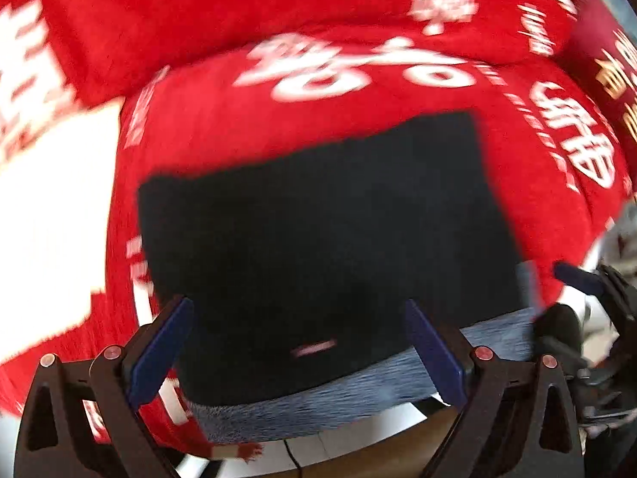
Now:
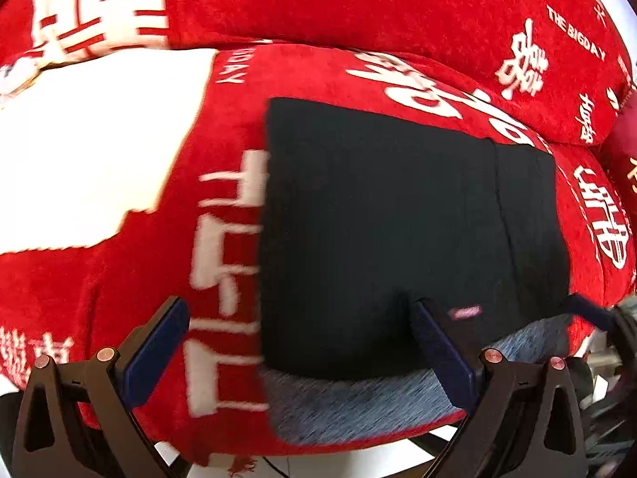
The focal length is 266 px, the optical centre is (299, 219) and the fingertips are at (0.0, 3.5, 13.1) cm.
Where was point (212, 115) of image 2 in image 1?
[124, 187]
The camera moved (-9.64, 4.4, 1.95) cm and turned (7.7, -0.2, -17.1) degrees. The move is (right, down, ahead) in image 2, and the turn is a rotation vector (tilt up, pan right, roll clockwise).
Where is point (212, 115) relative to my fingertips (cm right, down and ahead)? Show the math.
Same point in image 1: (124, 187)
Lens distortion: too large to triangulate
Estimated depth ≈ 24.0 cm
Right of the camera ≈ -8.6 cm
Down from the camera ≈ -10.3 cm
Offset = (right, down, depth) − fingertips = (-8.6, -10.3, 24.0) − (0.0, 3.5, 13.1) = (-8.6, -13.8, 10.9) cm
Between the fingers? no
